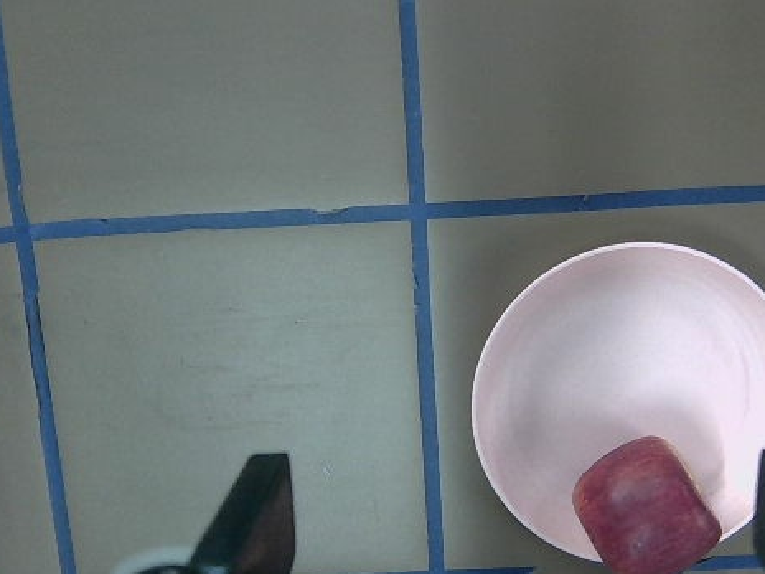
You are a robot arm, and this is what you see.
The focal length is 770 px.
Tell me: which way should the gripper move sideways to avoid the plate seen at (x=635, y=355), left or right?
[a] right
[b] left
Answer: [b] left
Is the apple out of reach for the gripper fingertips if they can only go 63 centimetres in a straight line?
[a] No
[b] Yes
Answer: [a] No
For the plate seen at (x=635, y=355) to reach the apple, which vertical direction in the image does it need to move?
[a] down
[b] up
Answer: [a] down
